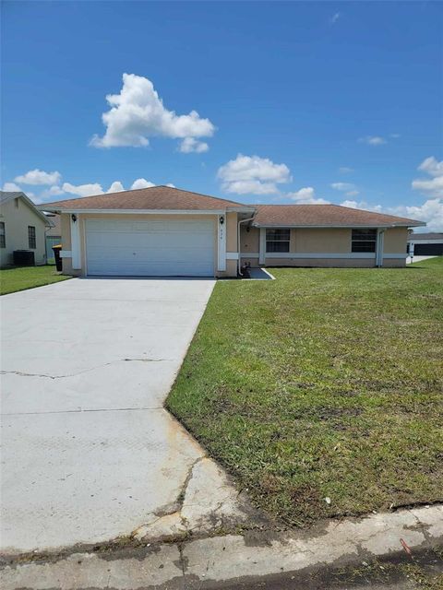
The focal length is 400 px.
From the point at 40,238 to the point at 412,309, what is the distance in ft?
82.6

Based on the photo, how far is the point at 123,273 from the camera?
1717 cm

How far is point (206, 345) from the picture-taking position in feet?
19.7

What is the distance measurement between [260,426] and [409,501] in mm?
1236

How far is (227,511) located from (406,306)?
7355mm

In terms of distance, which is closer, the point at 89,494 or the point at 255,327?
the point at 89,494

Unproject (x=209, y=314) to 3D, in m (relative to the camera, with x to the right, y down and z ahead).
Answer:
(-0.24, 0.42, 8.47)

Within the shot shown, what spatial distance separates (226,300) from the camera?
10.2 meters

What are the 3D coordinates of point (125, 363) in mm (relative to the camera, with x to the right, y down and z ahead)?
(-1271, 906, 5316)

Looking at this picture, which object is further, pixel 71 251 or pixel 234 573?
pixel 71 251

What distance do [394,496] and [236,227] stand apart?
47.8 feet

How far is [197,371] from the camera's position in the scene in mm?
4879

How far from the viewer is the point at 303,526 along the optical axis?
2.34 m

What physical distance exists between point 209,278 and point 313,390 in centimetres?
1245

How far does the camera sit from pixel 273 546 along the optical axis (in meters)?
2.22

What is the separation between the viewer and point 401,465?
2846 millimetres

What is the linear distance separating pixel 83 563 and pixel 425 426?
2787 mm

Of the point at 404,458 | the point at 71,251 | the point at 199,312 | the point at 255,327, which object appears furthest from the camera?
the point at 71,251

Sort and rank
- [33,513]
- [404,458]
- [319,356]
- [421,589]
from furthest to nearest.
[319,356]
[404,458]
[33,513]
[421,589]

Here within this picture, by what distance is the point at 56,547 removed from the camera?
2223 millimetres

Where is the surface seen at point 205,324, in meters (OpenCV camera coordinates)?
(-0.30, 0.55, 7.57)

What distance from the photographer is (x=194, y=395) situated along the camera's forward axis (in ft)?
13.5
